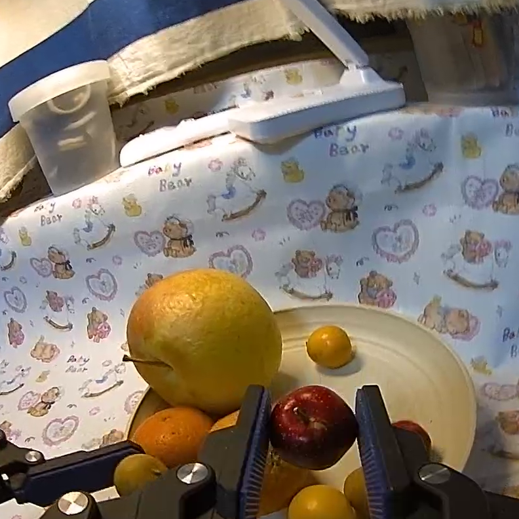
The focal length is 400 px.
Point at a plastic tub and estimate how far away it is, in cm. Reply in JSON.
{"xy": [63, 113], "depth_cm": 27.1}
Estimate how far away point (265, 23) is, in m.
0.32
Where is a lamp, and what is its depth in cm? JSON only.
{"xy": [362, 92], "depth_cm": 26.7}
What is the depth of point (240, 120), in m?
0.26
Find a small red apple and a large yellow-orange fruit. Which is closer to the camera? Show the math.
Small red apple: at (310, 423), depth ≈ 11.1 cm
Large yellow-orange fruit: at (201, 331), depth ≈ 19.1 cm
Compare the depths: 11.1 < 19.1
Closer to the camera: small red apple
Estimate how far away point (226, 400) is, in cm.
20.2
